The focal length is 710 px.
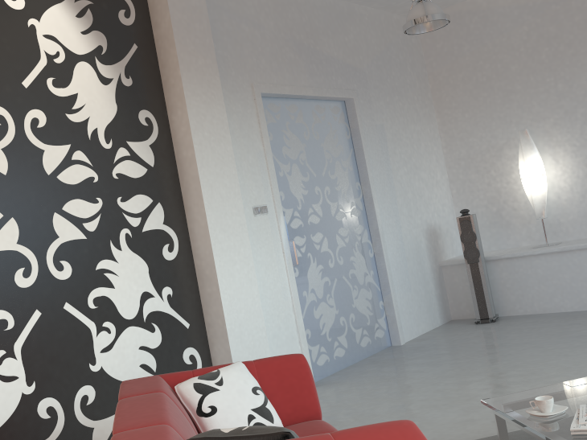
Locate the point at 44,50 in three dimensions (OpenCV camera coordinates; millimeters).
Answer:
(-1541, -1050, 4339)

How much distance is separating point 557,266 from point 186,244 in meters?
4.04

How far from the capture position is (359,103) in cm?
717

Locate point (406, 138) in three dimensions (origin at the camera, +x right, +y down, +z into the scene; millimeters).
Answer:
(1235, -890, 7814)

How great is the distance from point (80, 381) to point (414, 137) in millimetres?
4946

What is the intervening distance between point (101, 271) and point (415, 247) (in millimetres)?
4013

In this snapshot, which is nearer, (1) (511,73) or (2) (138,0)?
(2) (138,0)

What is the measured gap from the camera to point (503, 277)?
7.56 m

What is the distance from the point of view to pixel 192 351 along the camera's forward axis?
4.93 meters

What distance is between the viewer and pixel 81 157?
4.44m

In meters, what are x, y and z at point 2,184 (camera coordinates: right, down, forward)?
(-1.65, -0.20, 3.99)

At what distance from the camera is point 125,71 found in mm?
4824

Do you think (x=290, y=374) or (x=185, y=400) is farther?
(x=290, y=374)

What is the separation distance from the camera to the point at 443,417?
4.44 m

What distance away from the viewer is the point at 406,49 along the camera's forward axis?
816 cm

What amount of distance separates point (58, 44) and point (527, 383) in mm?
3788

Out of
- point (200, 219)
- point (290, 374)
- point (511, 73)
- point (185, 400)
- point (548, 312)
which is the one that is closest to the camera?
point (185, 400)

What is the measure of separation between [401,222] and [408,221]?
138mm

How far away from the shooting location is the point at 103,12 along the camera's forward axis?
187 inches

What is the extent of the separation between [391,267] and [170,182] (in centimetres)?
292

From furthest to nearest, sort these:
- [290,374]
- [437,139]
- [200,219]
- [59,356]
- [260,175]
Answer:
[437,139], [260,175], [200,219], [59,356], [290,374]

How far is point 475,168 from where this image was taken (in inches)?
325

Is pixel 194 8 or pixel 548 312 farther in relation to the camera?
pixel 548 312
